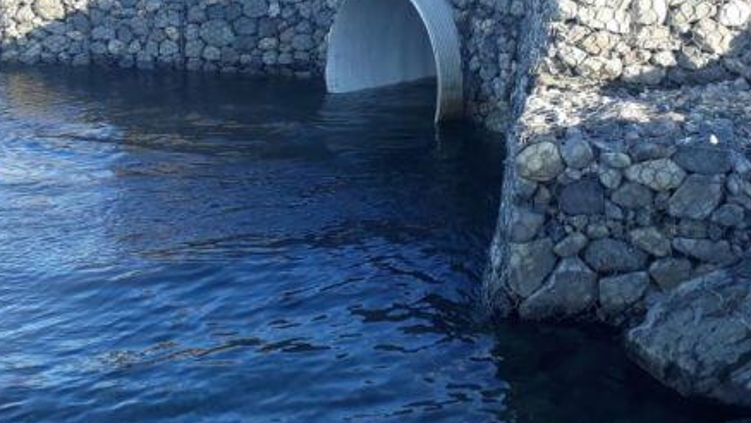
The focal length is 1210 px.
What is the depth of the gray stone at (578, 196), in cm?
815.6
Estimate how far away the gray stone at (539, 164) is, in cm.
822.7
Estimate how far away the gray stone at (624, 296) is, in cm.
805.5
